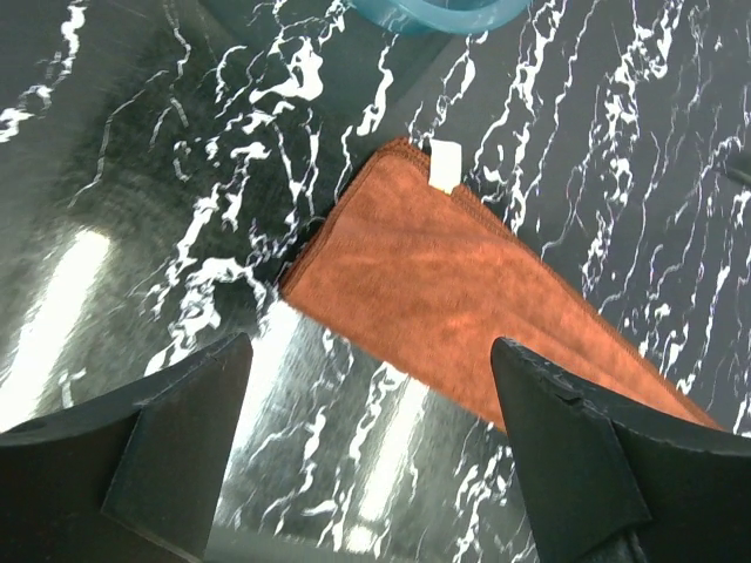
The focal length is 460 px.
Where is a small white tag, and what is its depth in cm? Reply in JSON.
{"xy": [444, 164], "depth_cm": 33.2}
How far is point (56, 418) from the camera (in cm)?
7.5
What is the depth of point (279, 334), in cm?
30.2
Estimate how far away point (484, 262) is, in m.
0.358
